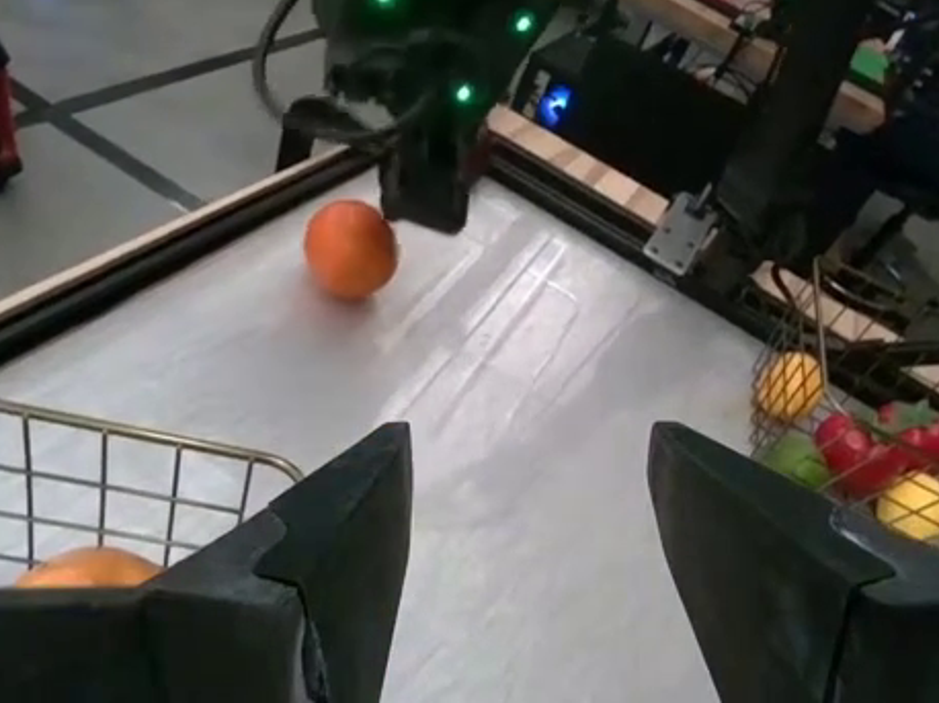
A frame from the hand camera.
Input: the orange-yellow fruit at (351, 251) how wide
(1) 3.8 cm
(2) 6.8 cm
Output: (2)
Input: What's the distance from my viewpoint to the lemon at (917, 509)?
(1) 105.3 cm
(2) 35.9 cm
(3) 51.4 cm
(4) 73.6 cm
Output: (3)
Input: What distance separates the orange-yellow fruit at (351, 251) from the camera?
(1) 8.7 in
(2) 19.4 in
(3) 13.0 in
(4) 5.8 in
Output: (2)
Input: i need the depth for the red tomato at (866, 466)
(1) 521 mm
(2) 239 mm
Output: (1)
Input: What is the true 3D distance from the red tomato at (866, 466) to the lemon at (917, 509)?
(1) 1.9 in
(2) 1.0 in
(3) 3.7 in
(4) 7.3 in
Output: (1)
